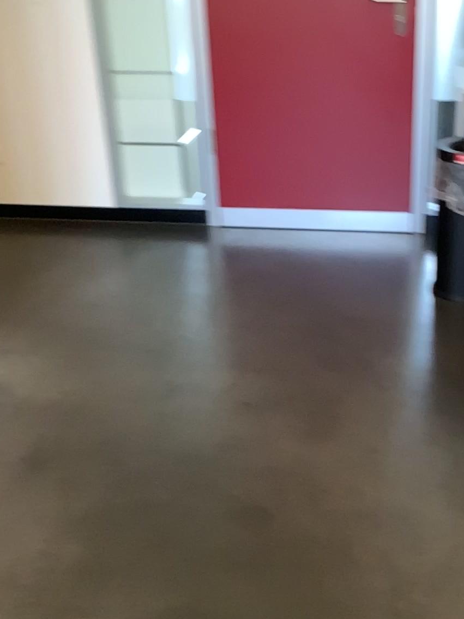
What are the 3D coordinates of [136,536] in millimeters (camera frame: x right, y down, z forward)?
(-246, 587, 2310)

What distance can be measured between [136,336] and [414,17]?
1.81m

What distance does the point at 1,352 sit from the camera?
3.24 metres

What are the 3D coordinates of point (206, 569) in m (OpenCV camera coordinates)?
(-0.06, 0.64, 2.18)

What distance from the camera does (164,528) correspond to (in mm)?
2332

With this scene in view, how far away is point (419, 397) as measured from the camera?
9.24 feet

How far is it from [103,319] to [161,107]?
1.30m

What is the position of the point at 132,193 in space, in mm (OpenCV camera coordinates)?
(-505, -591, 4437)

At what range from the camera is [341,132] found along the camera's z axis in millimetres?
3975

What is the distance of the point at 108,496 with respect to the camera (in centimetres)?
247

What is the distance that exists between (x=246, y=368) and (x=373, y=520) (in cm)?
89

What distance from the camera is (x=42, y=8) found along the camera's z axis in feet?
13.3

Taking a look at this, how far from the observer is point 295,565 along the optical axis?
7.13 ft

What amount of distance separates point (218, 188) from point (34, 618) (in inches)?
100

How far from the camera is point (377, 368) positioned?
301cm

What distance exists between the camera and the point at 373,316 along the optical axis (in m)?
3.36

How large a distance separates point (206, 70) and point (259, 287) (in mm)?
1090
